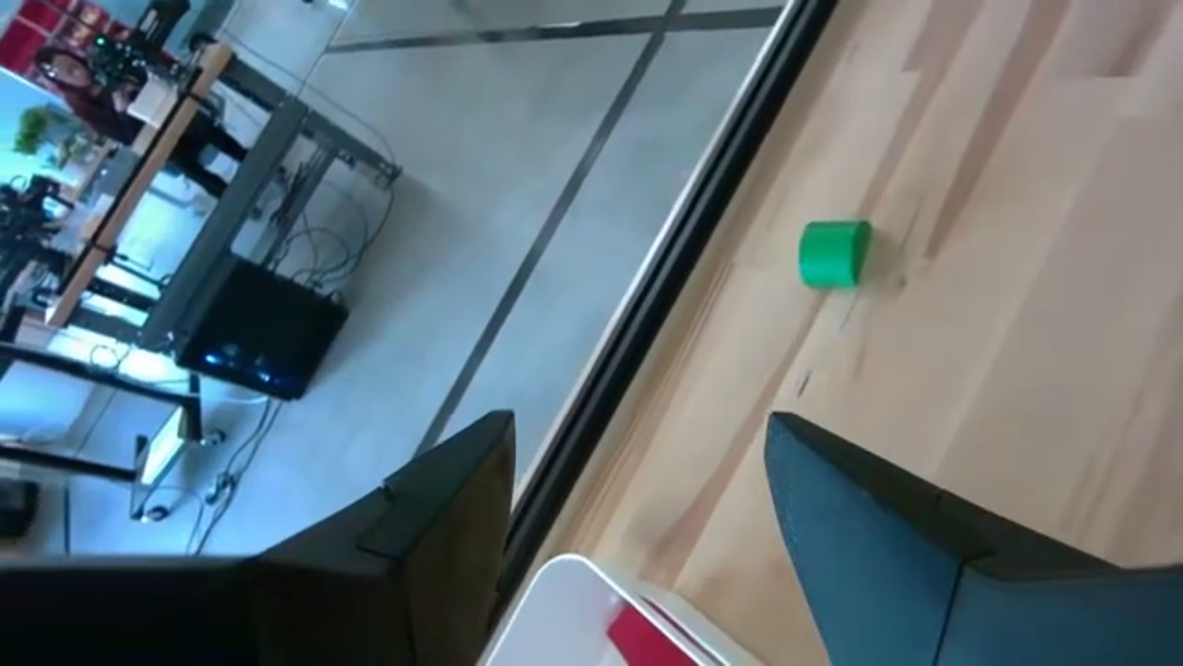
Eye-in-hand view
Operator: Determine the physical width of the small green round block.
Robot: 35 millimeters
